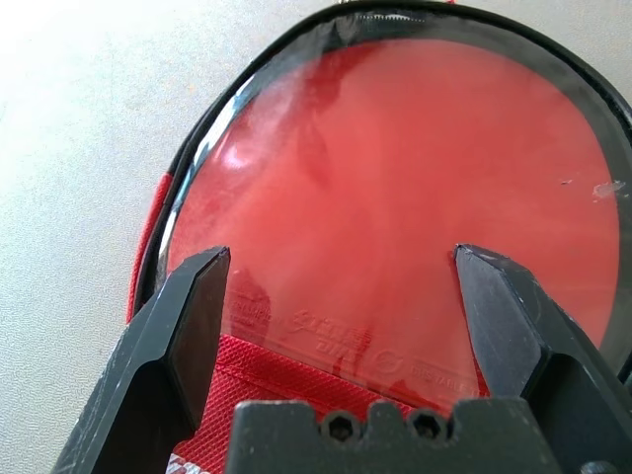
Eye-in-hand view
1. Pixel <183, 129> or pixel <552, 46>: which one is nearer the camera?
Pixel <552, 46>
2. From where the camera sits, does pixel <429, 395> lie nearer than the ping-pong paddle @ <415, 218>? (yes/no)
Yes
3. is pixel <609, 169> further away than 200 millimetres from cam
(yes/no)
No
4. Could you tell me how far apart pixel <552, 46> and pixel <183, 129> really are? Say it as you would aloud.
One hundred fifty-eight millimetres
